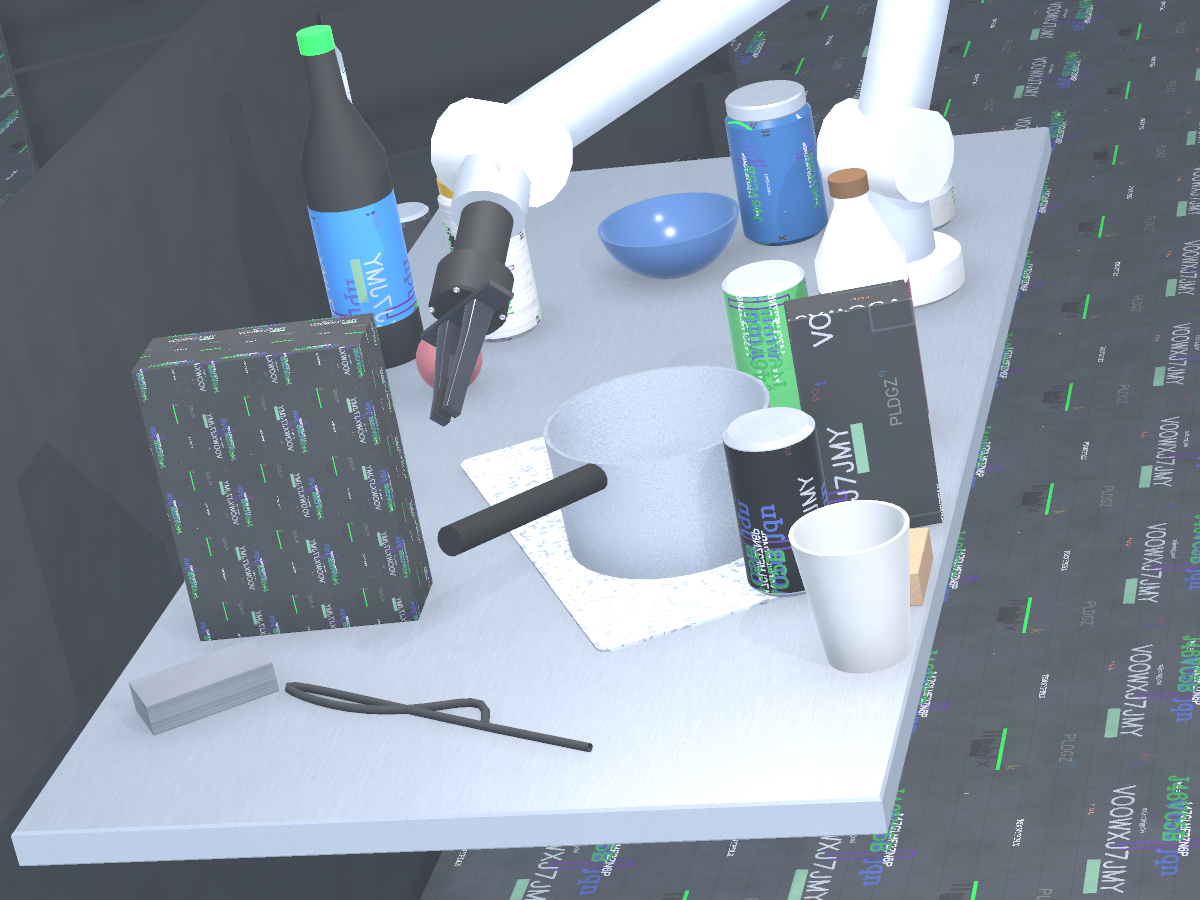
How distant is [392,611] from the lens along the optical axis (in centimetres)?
235.8

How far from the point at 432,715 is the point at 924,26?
0.812 meters

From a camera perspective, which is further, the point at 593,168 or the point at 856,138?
the point at 593,168

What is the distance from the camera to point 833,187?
7.922ft

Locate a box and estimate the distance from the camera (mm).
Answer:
(867, 396), 2303 mm

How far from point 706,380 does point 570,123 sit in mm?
273

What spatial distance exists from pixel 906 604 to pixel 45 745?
729mm

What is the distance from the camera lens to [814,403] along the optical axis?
2304 millimetres

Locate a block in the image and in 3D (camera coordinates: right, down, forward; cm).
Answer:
(203, 686), at (-28.0, 16.7, 227.1)

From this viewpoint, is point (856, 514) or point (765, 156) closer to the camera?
point (856, 514)

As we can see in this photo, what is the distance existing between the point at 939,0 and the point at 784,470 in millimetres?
614

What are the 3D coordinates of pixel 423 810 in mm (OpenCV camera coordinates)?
(-116, 236, 2106)

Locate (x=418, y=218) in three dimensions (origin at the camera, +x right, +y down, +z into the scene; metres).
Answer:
(-0.237, -0.302, 4.190)

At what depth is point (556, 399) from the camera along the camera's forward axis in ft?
8.819

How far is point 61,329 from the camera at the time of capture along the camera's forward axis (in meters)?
2.574

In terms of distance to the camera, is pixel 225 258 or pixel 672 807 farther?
pixel 225 258

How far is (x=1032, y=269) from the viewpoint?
457.9cm

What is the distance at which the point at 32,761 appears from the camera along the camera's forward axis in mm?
2469

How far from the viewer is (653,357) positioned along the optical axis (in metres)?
2.733
